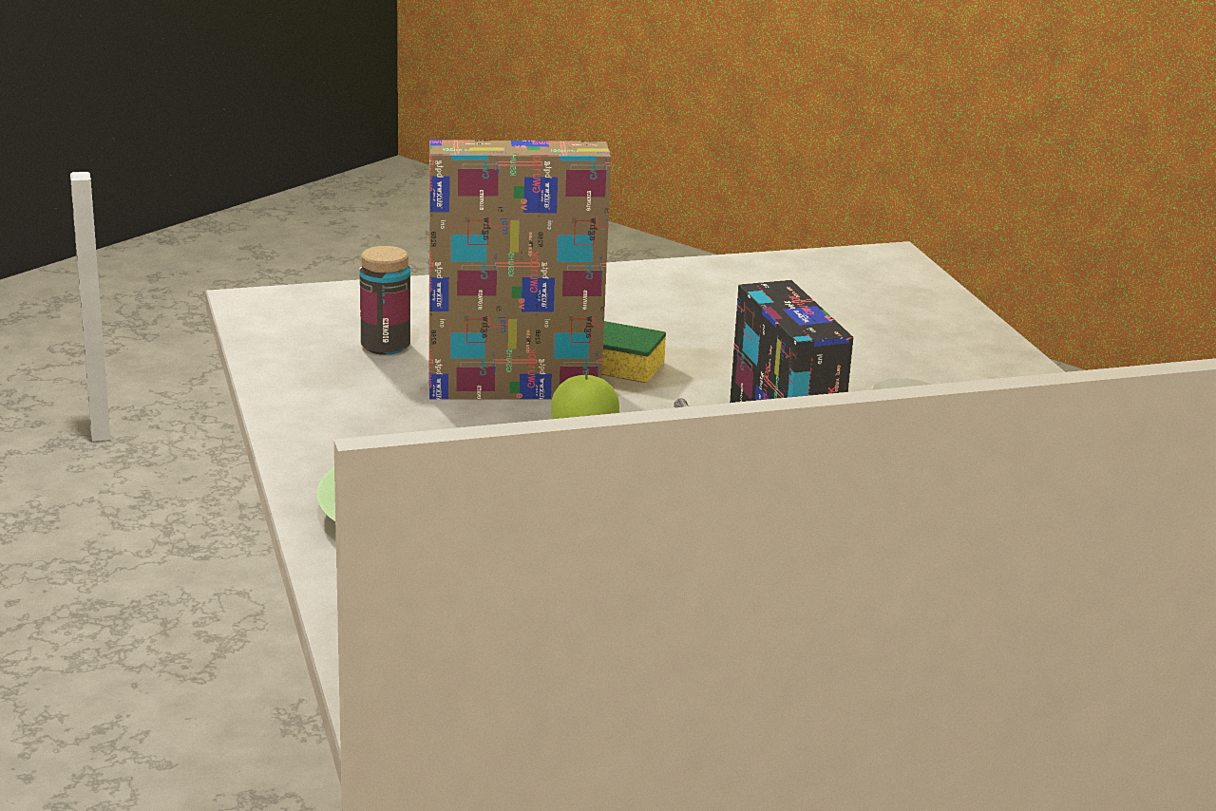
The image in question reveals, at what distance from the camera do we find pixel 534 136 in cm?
515.8

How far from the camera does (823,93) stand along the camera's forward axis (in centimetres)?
454.7

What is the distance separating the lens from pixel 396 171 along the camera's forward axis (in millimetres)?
5377

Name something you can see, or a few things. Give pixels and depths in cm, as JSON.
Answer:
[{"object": "box", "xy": [516, 266], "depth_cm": 222.1}]

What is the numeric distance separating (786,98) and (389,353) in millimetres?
2421

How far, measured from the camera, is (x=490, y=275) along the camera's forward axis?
7.292ft

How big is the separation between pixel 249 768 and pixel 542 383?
3.094 ft

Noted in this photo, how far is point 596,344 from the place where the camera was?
2.271 meters

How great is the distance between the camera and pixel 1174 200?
13.394 feet

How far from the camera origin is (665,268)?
8.836 ft

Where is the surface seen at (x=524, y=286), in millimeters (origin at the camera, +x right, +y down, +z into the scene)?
(-95, -136, 2232)

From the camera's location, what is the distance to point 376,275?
2.345 m

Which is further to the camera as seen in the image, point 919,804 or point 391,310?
point 391,310

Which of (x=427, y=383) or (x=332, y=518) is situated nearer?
(x=332, y=518)

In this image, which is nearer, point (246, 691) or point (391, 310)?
point (391, 310)

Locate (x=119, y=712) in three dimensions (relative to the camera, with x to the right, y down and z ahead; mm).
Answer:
(-750, 471, 3009)

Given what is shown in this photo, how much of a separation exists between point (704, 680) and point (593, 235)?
0.744 metres

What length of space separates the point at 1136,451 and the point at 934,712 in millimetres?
283
